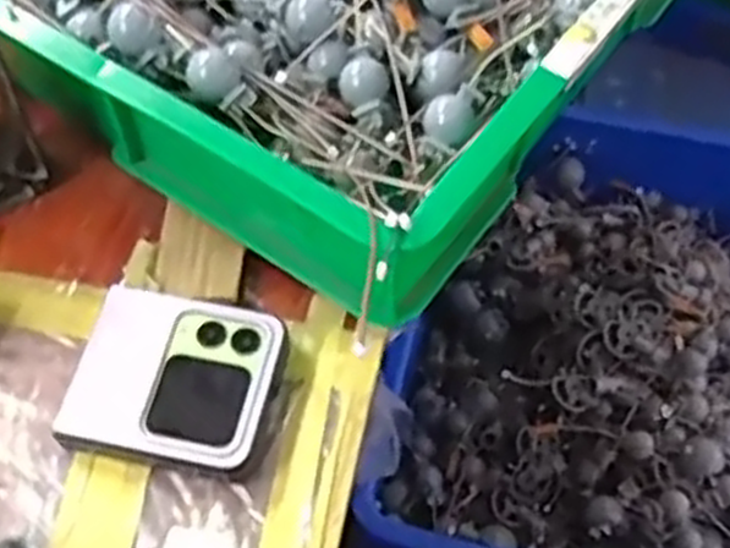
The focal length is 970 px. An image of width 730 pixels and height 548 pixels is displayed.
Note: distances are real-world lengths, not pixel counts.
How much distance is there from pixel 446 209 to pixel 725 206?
78.3 cm

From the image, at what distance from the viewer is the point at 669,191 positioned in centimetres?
108.3

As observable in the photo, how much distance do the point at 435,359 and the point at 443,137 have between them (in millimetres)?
522

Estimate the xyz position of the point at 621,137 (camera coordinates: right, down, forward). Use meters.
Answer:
(0.277, -0.147, 1.048)

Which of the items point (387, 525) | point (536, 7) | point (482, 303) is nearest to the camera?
point (536, 7)

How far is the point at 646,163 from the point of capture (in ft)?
3.48

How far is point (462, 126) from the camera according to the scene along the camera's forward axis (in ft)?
1.56

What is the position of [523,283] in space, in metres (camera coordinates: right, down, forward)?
(0.160, 0.009, 0.979)

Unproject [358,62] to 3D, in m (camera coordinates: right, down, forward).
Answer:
(-0.003, -0.106, 0.485)

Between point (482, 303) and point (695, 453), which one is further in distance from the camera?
point (482, 303)

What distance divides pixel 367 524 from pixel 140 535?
39.8 cm

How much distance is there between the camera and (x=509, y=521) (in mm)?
855

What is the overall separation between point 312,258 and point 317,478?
0.10m

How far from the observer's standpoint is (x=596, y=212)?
3.422 ft

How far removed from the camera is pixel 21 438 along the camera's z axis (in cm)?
43.7

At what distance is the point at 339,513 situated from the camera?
1.374ft

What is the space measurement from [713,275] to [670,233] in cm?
8.3

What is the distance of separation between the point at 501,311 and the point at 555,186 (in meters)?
0.19

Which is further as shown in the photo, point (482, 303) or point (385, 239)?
point (482, 303)

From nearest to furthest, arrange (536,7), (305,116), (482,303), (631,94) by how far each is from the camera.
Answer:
(305,116)
(536,7)
(482,303)
(631,94)

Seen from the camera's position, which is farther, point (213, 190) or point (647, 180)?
point (647, 180)

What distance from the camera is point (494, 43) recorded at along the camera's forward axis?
1.639ft

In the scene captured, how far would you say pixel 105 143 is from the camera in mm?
522
